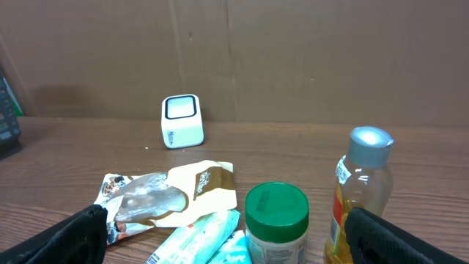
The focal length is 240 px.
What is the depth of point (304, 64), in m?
0.558
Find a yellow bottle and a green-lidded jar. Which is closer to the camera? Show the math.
Yellow bottle: at (363, 182), depth ≈ 20.0 cm
Green-lidded jar: at (277, 205), depth ≈ 24.0 cm
Comparison: 20.0 < 24.0
Closer: yellow bottle
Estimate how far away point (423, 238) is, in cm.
28.6
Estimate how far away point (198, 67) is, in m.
0.627
